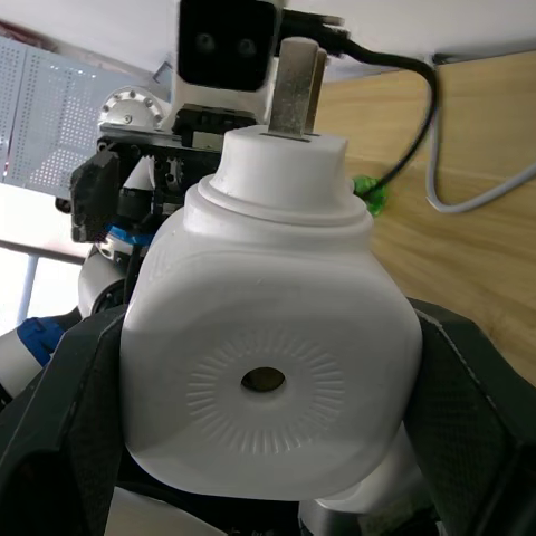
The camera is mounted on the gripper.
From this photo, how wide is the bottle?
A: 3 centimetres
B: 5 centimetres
B: 5 centimetres
